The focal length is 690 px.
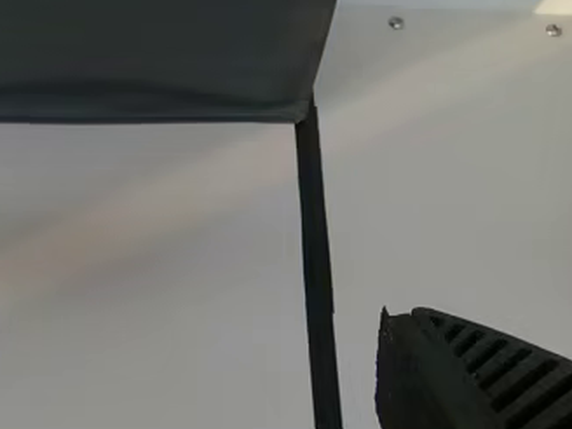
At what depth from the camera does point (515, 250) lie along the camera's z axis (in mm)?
525

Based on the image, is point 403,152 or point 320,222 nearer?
point 320,222

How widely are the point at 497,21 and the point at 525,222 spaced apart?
0.671ft

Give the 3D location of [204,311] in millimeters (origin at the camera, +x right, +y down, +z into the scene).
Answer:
(-55, 66, 460)

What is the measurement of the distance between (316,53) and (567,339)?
26.4 cm

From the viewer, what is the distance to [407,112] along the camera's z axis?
1.894 feet

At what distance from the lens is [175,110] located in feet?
1.728

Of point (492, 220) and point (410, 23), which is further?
point (410, 23)

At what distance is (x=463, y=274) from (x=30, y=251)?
1.009 ft

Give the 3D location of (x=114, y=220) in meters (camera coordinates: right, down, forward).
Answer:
(-0.123, 0.004, 0.484)

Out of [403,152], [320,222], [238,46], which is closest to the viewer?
[238,46]

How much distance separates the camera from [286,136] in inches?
21.52

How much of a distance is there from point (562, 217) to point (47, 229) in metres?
0.383

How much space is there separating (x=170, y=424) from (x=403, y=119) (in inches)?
12.10

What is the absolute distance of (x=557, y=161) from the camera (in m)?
0.575

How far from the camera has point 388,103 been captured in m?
0.579

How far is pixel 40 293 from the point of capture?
44.7cm

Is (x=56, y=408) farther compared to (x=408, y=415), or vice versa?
(x=56, y=408)

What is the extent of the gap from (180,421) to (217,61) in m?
0.247

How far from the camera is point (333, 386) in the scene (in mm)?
447

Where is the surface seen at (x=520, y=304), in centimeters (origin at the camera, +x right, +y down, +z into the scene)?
(16.4, 6.5, 50.2)

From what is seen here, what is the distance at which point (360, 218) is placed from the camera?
1.699 feet

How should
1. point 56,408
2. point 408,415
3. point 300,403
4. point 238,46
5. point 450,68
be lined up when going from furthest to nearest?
point 450,68, point 238,46, point 300,403, point 56,408, point 408,415
